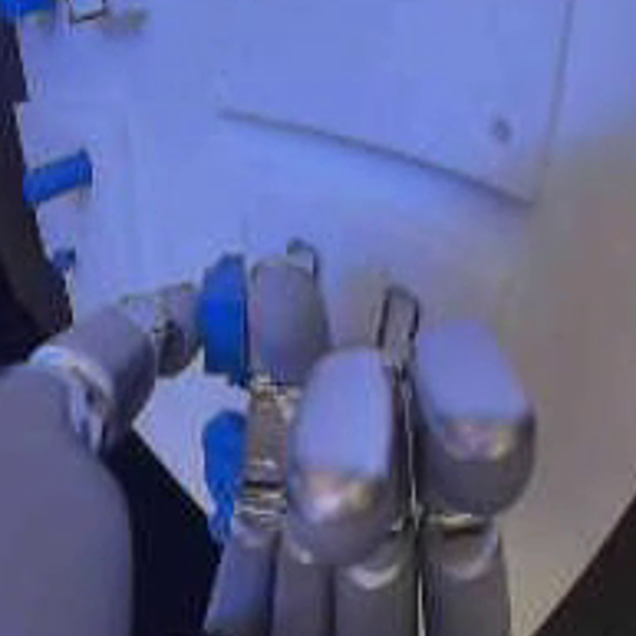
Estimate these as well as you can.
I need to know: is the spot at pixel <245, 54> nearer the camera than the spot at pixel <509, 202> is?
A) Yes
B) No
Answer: B)
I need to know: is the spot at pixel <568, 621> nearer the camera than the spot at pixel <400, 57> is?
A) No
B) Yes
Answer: A)
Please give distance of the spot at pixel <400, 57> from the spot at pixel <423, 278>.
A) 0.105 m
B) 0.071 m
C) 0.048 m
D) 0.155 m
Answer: C)
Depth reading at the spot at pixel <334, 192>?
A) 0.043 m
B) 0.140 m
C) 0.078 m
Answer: B)
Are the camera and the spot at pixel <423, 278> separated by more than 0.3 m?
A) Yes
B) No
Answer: B)
